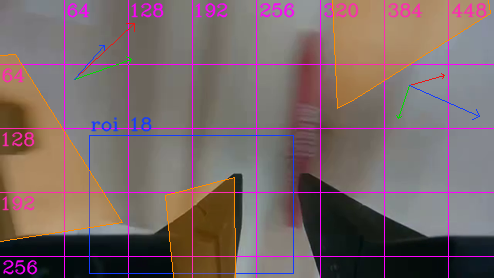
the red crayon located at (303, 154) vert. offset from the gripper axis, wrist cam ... 0.4 inches up
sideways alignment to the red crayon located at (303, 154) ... 0.6 inches to the right
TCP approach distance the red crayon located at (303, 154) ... 0.4 inches
